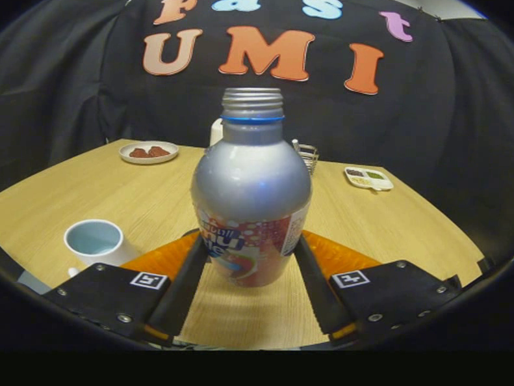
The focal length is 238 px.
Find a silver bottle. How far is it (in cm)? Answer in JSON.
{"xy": [251, 190], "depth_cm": 9.4}
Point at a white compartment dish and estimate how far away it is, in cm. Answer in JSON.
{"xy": [368, 178], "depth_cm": 59.6}
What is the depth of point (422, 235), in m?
0.329
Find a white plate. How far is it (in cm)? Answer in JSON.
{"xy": [149, 152], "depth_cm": 57.3}
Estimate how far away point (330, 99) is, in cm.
71.0
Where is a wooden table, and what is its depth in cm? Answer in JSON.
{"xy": [395, 223], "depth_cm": 37.6}
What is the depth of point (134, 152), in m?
0.556
